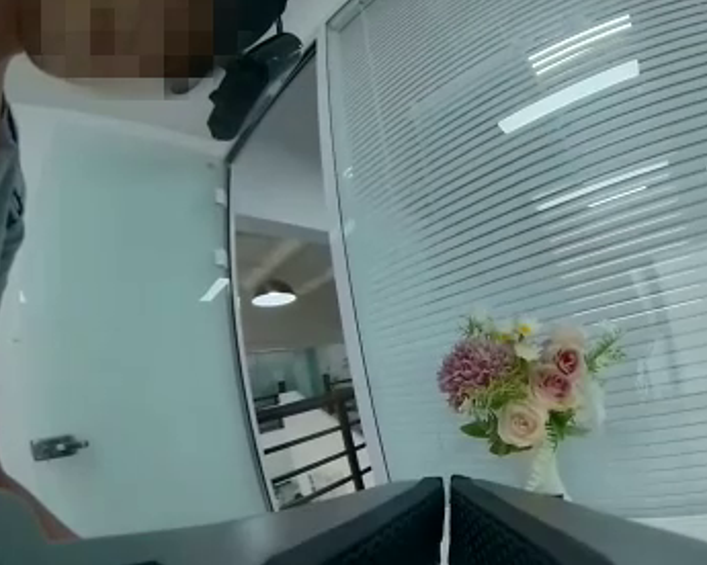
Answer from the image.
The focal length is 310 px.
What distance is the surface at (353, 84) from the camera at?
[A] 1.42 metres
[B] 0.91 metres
B
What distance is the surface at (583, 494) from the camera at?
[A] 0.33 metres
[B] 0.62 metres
A
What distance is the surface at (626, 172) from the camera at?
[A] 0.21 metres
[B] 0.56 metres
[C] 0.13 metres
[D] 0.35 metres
D
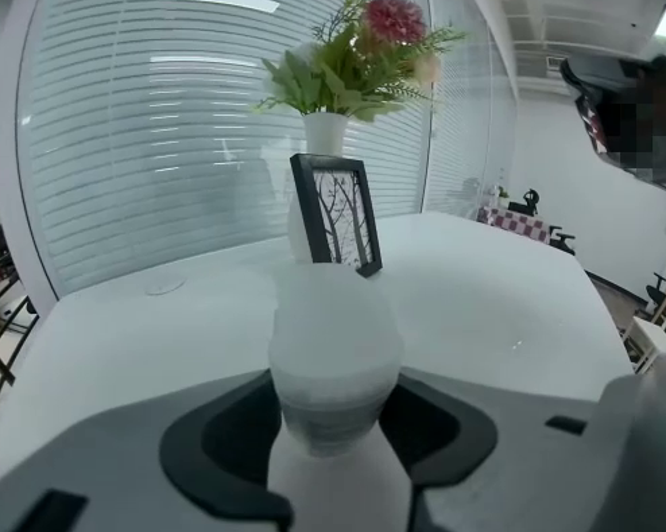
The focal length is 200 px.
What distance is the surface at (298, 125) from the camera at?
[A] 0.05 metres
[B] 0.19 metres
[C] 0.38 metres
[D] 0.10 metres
C
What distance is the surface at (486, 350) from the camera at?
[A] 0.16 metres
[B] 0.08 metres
A
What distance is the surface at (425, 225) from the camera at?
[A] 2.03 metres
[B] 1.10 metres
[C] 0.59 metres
C
